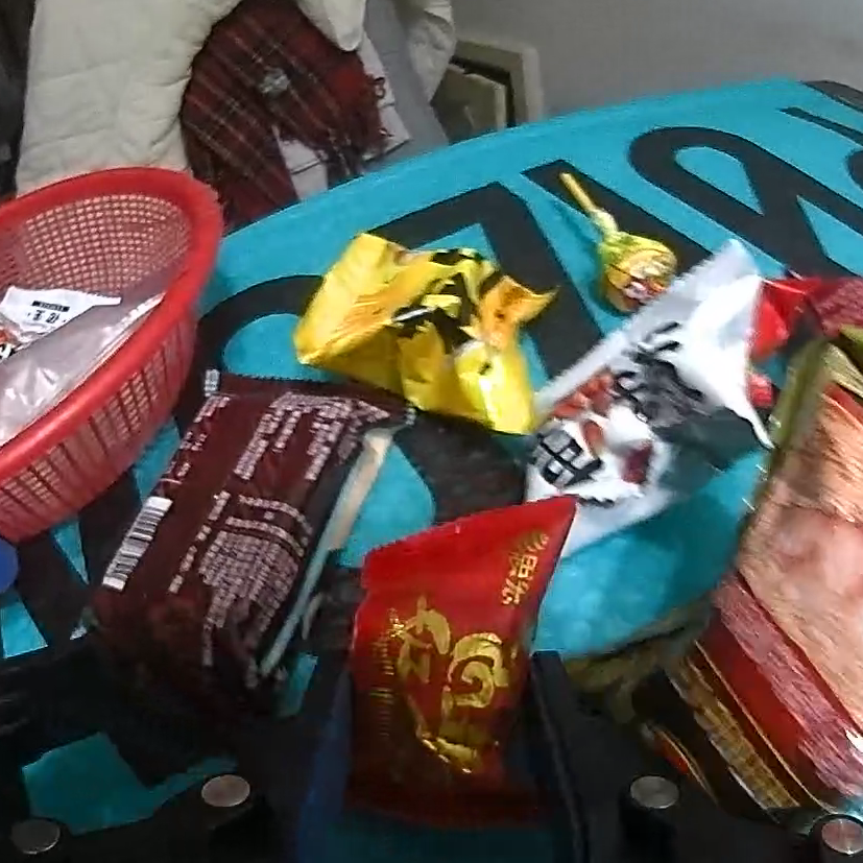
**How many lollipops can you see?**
There is one lollipop.

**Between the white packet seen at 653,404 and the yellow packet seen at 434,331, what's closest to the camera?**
the white packet

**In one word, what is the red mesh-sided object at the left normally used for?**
Storage

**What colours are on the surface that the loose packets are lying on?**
Turquoise and black

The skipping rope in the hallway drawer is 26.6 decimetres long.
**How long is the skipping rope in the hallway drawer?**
26.6 decimetres

